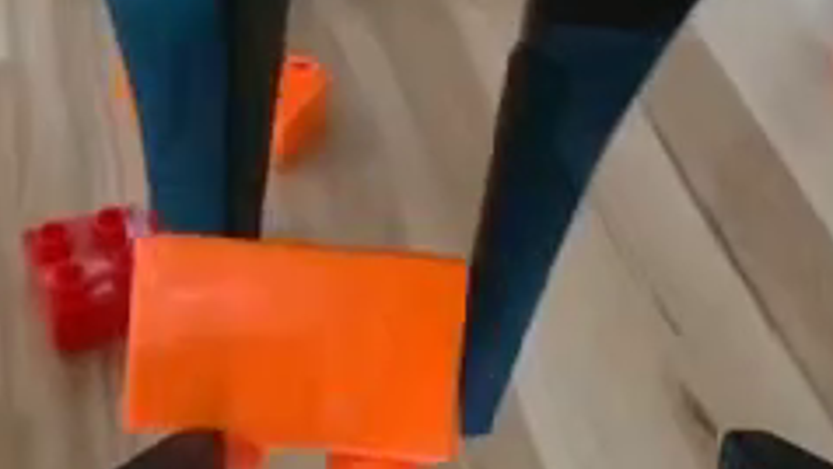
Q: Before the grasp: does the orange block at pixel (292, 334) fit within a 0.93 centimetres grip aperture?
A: no
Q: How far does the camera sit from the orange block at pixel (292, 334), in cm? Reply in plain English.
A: The image puts the orange block at pixel (292, 334) at a depth of 13.0 centimetres.
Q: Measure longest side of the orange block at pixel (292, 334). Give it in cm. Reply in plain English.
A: The length of the orange block at pixel (292, 334) is about 3.7 centimetres.
